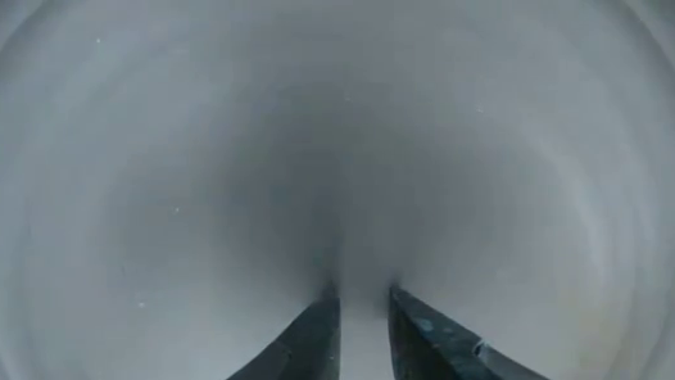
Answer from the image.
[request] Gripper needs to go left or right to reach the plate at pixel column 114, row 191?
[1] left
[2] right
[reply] [1] left
